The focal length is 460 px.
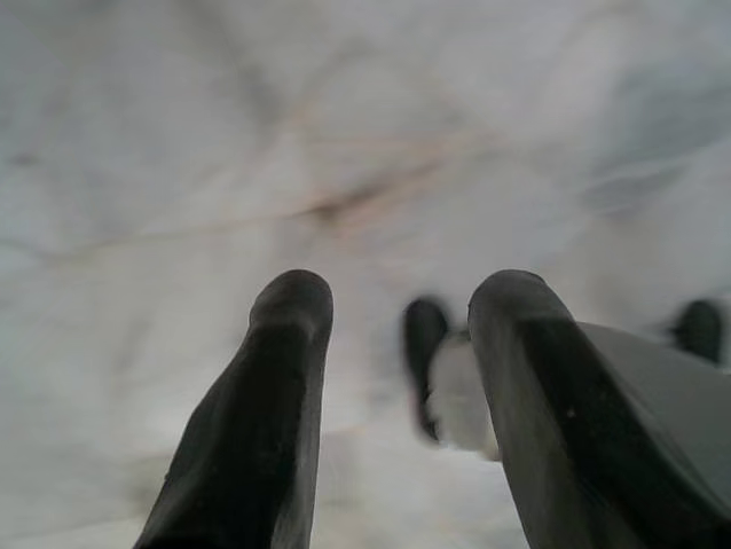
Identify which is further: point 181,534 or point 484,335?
point 484,335

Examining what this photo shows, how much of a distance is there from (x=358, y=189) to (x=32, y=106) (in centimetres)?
62.0

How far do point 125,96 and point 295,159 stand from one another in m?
0.371

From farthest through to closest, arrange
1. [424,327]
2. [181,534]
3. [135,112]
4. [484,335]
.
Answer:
1. [135,112]
2. [424,327]
3. [484,335]
4. [181,534]

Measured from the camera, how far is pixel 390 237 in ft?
1.983

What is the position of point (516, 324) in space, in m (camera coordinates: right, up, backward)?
(0.025, -0.008, -0.077)

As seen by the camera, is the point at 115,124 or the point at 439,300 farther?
the point at 115,124

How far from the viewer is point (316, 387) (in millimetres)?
80

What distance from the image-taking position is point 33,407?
2.378 feet

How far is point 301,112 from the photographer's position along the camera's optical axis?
62.4 cm

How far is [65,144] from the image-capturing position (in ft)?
2.554

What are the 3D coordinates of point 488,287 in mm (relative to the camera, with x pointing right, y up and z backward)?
(26, -3, -97)

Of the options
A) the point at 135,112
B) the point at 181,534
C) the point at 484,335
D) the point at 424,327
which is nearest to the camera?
the point at 181,534

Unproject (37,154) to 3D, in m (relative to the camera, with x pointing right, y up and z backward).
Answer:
(-0.559, 0.205, -0.783)

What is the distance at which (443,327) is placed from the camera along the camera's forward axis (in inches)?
23.06

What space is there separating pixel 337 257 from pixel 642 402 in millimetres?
549

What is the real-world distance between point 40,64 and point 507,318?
0.997 m

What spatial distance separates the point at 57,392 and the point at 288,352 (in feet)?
2.690

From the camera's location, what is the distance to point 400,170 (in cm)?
60.4

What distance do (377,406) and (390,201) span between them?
0.268 meters

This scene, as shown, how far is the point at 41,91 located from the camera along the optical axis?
792 millimetres

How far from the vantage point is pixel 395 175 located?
1.981 feet

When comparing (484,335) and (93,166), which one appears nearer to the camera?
(484,335)
